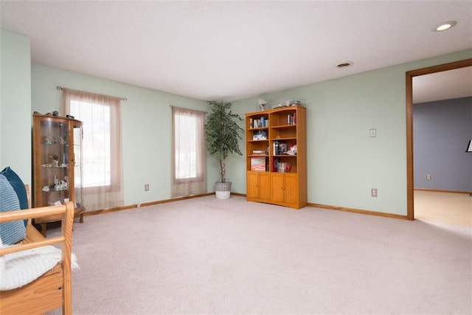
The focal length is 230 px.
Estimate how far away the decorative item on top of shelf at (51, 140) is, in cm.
317.2
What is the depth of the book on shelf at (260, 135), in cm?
513.1
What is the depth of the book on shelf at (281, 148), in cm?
477.3
